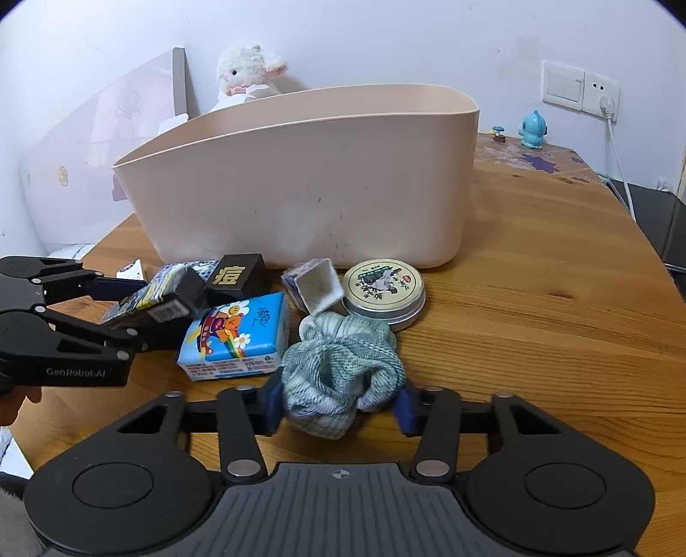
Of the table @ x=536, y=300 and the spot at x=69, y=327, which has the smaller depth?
the spot at x=69, y=327
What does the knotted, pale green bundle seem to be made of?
It seems to be made of woven or knitted fabric.
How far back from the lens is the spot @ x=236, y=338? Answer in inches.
~6.9 in
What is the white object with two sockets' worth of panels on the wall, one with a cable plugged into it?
a power outlet and switch
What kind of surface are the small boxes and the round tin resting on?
a wooden tabletop
